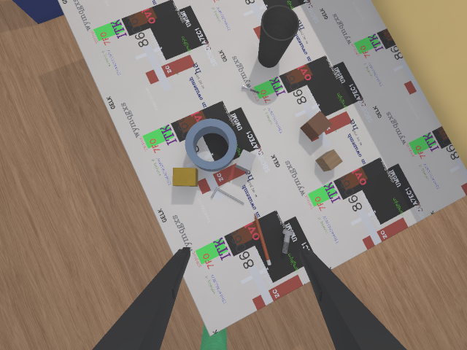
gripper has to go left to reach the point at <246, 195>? no
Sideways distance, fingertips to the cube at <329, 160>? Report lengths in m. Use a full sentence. Centering the tool tip on the cube at <329, 160> calls for a sideways translation of 0.197 meters right.
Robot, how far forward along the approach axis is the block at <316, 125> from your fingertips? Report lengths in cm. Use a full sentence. The along-axis distance from the fingertips to the block at <316, 125> works out to 33.7 centimeters.
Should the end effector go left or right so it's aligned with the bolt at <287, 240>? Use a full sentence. Compared with the jaws, the bolt at <287, 240> is off to the right.
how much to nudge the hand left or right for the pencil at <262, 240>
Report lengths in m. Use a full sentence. To be in line with the pencil at <262, 240>, the fingertips should slide 0.049 meters right.
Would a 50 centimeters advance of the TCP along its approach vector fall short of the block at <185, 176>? no
